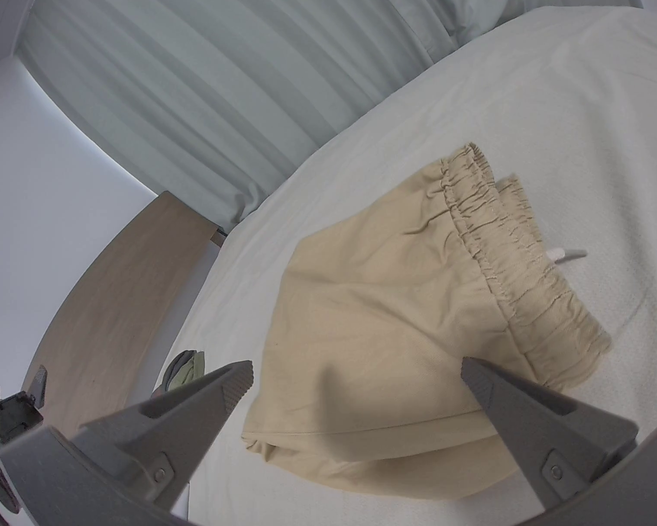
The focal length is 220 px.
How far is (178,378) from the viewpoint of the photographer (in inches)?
15.46

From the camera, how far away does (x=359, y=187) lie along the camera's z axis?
1.196 feet

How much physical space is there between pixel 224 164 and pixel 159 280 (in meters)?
0.638

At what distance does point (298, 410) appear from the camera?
4.89 inches

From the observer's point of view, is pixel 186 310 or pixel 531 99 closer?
pixel 531 99

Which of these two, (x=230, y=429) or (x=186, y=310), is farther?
(x=186, y=310)

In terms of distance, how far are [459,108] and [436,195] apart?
11.32 inches

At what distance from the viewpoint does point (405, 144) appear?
33.9cm

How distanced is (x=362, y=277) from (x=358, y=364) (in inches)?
2.57

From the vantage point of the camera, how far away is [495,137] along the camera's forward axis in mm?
185

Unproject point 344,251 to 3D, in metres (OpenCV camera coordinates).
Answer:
(0.015, -0.011, 0.215)

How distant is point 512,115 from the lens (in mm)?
180

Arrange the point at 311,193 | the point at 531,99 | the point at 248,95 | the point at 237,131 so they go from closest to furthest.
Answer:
1. the point at 531,99
2. the point at 311,193
3. the point at 248,95
4. the point at 237,131

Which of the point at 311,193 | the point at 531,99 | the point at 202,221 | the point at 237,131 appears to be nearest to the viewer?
the point at 531,99

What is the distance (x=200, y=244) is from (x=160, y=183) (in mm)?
416

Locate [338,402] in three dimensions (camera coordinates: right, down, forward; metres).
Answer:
(0.004, 0.076, 0.113)

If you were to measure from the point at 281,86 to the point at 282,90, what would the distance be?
0.054 feet

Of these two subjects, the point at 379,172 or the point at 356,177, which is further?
the point at 356,177

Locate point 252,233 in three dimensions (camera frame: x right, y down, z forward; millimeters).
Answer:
(-277, -103, 797)

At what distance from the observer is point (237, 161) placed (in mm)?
1019

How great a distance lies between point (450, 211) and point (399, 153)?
0.867 feet

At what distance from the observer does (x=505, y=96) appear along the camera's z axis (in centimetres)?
20.7

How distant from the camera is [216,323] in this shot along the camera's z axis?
51.0 centimetres
